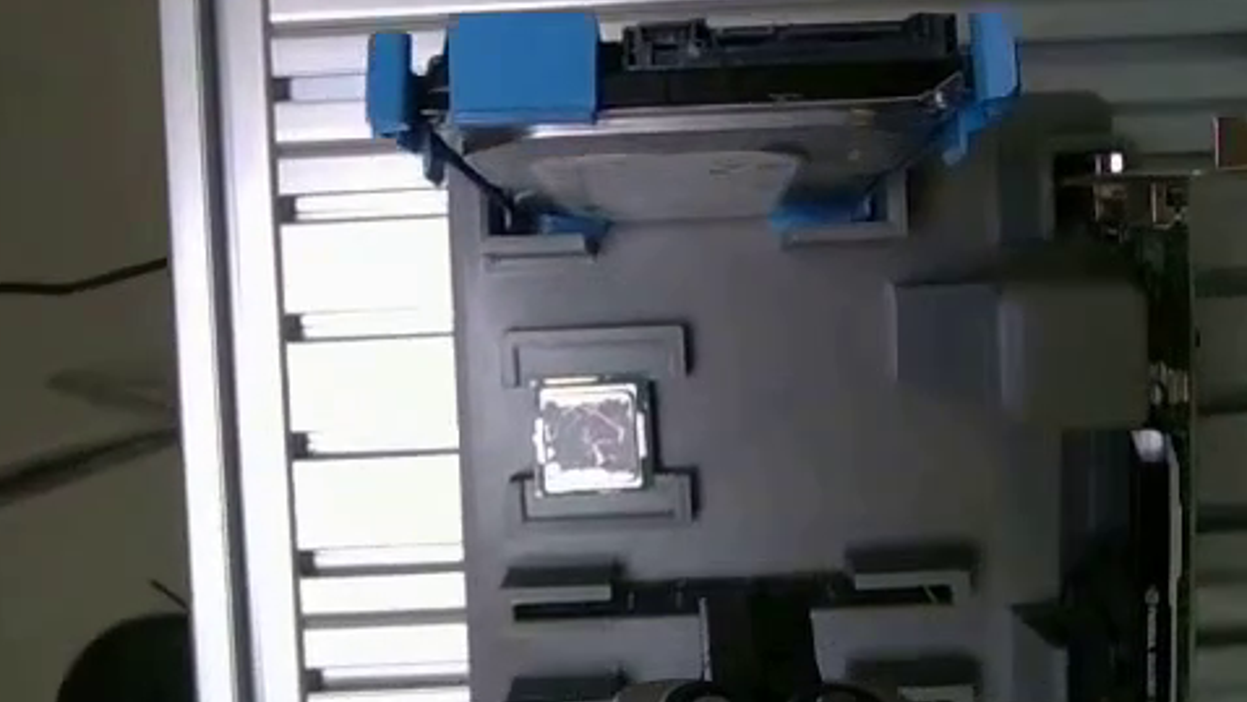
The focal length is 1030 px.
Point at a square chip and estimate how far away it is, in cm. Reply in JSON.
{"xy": [590, 437], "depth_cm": 32.4}
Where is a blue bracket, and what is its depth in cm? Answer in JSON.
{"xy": [525, 69], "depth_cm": 18.2}
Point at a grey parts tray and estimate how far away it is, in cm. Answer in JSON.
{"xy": [825, 437], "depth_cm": 33.5}
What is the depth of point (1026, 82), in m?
0.339
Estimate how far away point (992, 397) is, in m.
0.209
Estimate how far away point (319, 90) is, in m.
0.342
